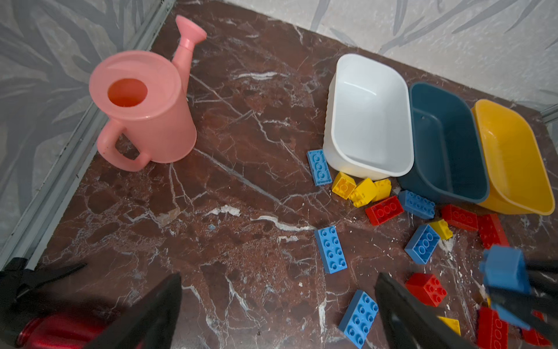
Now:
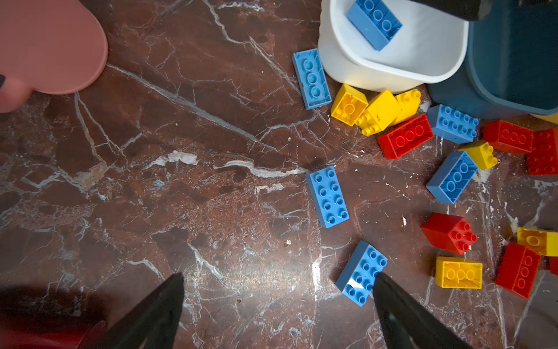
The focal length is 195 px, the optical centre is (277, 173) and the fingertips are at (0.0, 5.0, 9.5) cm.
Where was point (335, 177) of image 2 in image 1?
[336, 234]
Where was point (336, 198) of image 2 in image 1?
[337, 249]
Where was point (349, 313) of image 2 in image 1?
out of view
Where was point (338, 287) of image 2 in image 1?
[340, 330]
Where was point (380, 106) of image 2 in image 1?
[364, 188]
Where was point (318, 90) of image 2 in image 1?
[323, 174]
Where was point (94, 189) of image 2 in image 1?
[167, 226]
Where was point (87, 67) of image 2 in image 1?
[182, 149]
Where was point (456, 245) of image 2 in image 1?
[432, 298]
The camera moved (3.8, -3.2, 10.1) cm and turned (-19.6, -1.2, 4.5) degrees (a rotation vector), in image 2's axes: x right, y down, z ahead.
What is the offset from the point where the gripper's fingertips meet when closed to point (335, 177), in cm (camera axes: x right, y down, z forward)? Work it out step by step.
In image 1: (336, 234)
Lens distortion: small, but non-square pixels can throw off triangulation
Depth: about 23.5 cm
Right of the camera = (x - centre x) * depth / focal length = (335 - 277) * 23.5 / 195 = 7.0 cm
Down from the camera = (y - centre y) * depth / focal length = (177 - 173) * 23.5 / 195 = 0.5 cm
Offset = (right, down, depth) - fingertips = (7.0, 0.5, 23.5) - (0.0, 5.0, 9.5) = (7.0, -4.5, 14.0) cm
Is that point where the fingertips would close? no
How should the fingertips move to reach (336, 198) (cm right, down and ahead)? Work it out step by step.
In image 1: (337, 249)
Lens distortion: small, but non-square pixels can throw off triangulation
Depth: about 23.1 cm
Right of the camera: about 7.0 cm
Down from the camera: about 2.7 cm
Offset = (right, down, depth) - fingertips = (7.0, 2.7, 23.1) - (0.0, 5.0, 9.5) = (7.0, -2.3, 13.6) cm
Is that point where the fingertips would close? no
